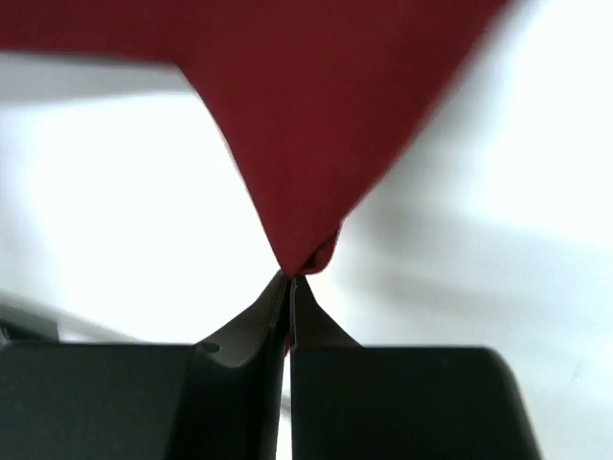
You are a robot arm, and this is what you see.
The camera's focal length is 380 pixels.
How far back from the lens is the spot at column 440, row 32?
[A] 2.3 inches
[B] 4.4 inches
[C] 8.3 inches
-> [C] 8.3 inches
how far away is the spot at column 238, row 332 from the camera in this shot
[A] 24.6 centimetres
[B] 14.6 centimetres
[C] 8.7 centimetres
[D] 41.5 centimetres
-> [C] 8.7 centimetres
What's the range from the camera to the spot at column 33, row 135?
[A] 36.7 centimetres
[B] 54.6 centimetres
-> [A] 36.7 centimetres
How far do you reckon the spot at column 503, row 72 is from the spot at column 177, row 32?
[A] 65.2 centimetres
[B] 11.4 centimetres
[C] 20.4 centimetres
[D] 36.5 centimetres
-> [C] 20.4 centimetres
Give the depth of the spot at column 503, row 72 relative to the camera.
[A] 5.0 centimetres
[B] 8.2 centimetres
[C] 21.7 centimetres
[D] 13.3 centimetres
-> [C] 21.7 centimetres
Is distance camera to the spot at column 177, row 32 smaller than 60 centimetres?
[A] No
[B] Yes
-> [B] Yes
